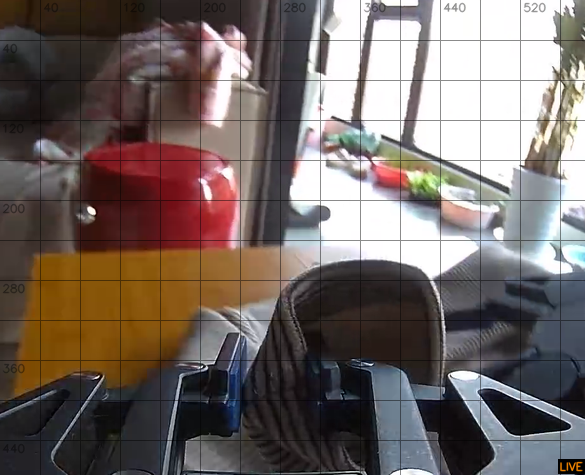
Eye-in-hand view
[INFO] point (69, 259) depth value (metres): 0.43
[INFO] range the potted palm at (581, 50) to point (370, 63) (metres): 2.06
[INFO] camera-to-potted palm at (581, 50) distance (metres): 1.73
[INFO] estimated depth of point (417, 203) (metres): 2.70
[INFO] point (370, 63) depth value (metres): 3.60
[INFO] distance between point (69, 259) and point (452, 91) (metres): 2.93
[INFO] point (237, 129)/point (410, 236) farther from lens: point (410, 236)
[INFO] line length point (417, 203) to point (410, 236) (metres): 0.56
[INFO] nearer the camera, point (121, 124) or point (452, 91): point (121, 124)
